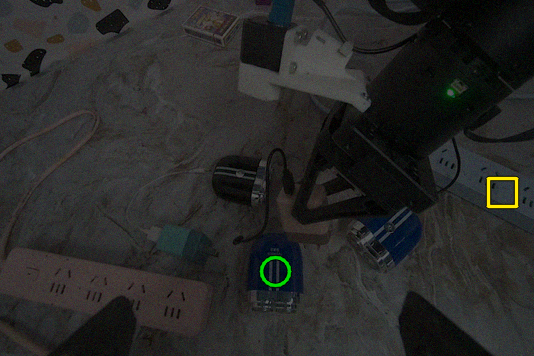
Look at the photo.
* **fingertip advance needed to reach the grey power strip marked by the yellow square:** 0.178 meters
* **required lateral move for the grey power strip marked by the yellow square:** right
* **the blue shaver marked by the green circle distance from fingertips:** 0.176 meters
